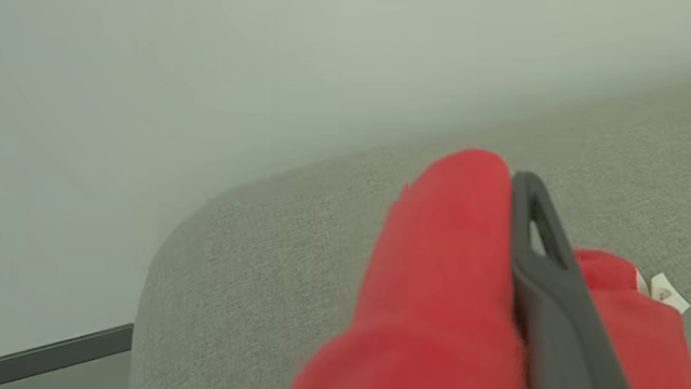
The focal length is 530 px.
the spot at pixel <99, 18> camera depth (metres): 0.429
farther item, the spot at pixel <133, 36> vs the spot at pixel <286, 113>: spot at pixel <286, 113>
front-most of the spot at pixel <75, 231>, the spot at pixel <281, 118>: spot at pixel <281, 118>
